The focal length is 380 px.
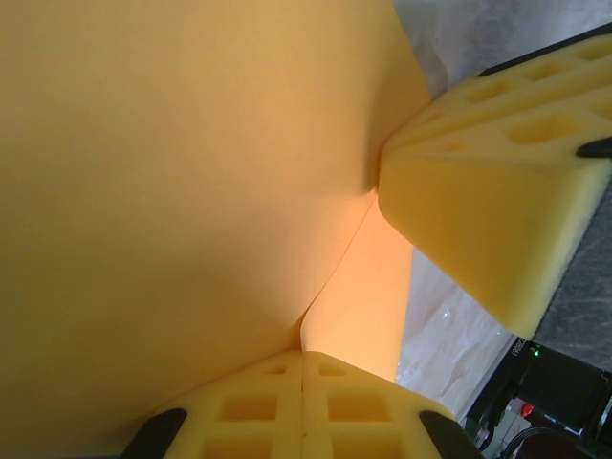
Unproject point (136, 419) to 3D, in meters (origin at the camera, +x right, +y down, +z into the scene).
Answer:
(-0.029, 0.033, 0.065)

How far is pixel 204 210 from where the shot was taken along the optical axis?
6.0 centimetres

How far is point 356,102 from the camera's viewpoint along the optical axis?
7.6cm

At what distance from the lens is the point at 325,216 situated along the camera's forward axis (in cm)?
8.2

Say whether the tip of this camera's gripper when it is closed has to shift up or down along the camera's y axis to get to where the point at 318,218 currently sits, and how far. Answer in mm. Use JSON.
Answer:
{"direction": "up", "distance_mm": 37}

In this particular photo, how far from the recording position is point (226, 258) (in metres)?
0.066

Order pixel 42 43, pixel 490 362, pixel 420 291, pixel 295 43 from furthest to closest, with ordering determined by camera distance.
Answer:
pixel 490 362 → pixel 420 291 → pixel 295 43 → pixel 42 43

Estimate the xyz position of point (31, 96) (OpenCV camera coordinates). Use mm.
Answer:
(-28, -14, 39)

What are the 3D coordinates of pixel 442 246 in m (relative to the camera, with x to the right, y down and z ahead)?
(0.027, 0.003, 0.071)

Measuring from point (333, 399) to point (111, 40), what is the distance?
0.215ft

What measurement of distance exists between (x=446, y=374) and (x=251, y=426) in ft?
0.603

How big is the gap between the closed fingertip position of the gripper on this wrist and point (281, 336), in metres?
0.014

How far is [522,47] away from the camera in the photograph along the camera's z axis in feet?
0.403

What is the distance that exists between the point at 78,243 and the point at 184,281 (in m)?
0.018

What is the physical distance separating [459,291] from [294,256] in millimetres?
121

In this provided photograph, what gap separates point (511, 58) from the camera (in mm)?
120

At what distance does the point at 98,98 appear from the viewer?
44mm

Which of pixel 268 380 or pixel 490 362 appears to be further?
pixel 490 362

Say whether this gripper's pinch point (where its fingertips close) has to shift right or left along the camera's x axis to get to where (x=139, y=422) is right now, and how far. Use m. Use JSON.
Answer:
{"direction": "left", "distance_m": 0.029}

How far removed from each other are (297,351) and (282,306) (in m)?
0.014

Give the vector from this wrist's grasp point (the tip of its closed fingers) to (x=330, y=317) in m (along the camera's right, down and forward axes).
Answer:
(0.007, -0.012, 0.005)

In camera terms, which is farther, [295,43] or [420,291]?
[420,291]

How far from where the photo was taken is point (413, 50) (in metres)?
0.082

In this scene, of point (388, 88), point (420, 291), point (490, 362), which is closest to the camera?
point (388, 88)

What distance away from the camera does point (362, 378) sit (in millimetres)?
75

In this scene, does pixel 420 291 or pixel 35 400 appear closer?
pixel 35 400
